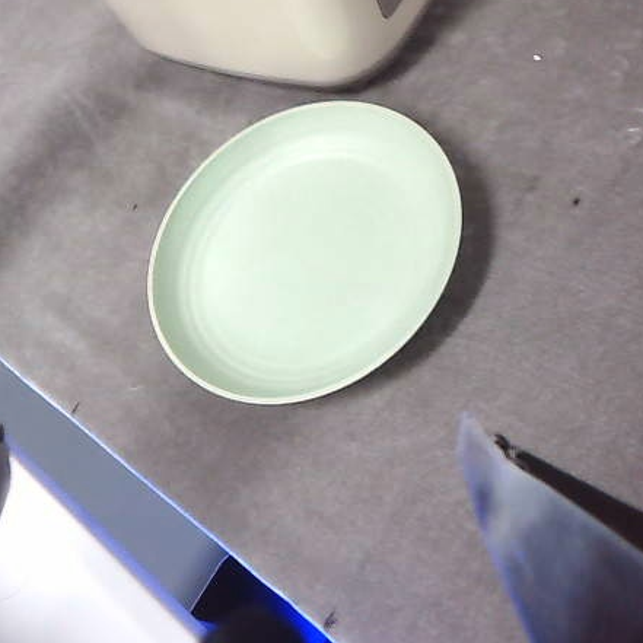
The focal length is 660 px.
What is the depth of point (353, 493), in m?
0.332
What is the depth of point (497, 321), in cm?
32.9
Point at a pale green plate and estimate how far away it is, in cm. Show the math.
Position in the image: (306, 245)
Endpoints: (184, 372), (426, 131)
Apparent size = sqrt((426 - 184)^2 + (372 - 131)^2) = 342 px
Actual size: about 19.3 cm
Distance from the camera = focal length * actual size / apparent size = 660 * 19.3 / 342 = 37.2 cm
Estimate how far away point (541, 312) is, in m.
0.320
